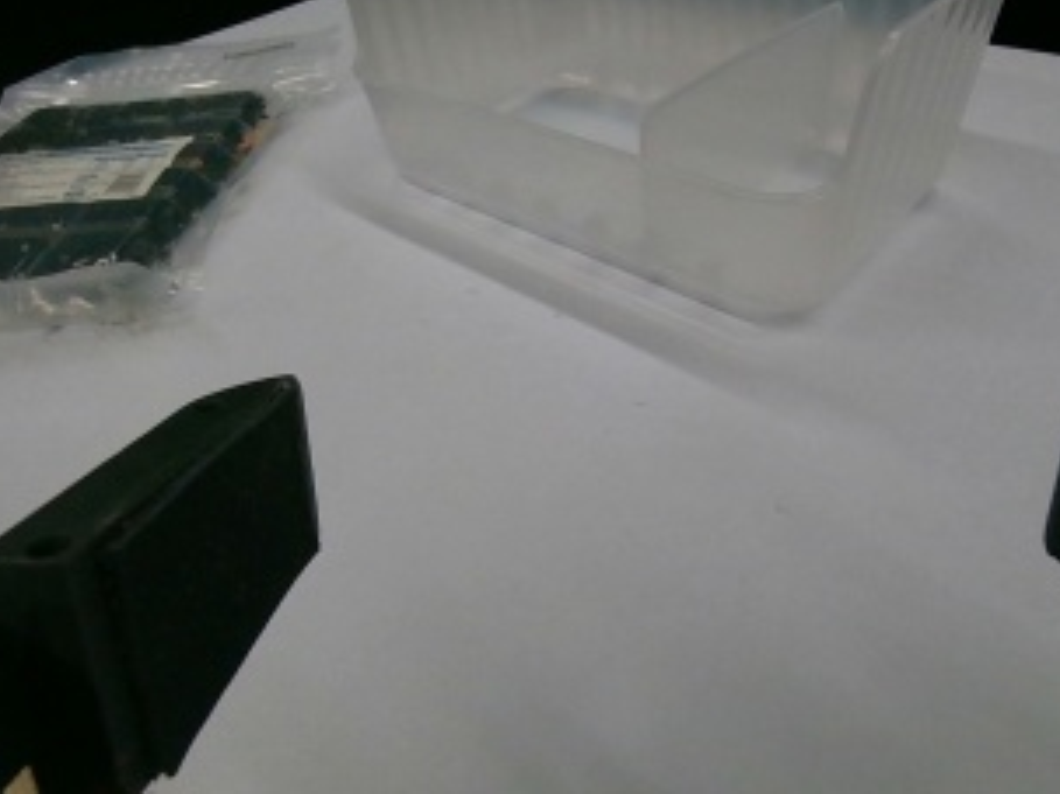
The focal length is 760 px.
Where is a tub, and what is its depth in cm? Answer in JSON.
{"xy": [676, 113], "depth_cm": 24.4}
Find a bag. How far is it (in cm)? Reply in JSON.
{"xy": [64, 180], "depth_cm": 33.3}
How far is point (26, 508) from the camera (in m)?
0.214
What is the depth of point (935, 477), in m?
0.200
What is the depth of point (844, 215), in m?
0.224
